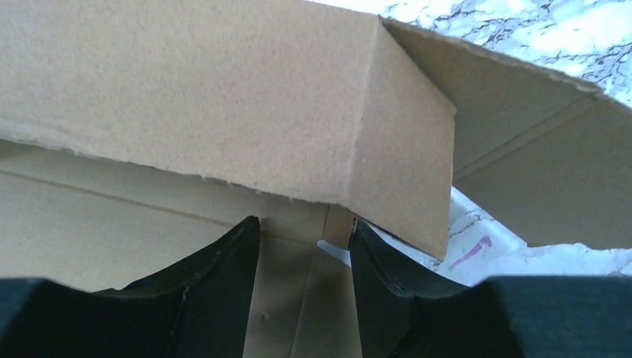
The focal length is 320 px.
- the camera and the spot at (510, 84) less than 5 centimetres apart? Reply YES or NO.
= NO
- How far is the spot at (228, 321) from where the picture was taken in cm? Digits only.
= 10
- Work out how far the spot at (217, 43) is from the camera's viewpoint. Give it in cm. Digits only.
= 7
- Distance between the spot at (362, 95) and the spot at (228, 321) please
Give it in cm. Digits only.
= 8
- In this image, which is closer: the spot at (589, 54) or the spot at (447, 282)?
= spot at (447, 282)
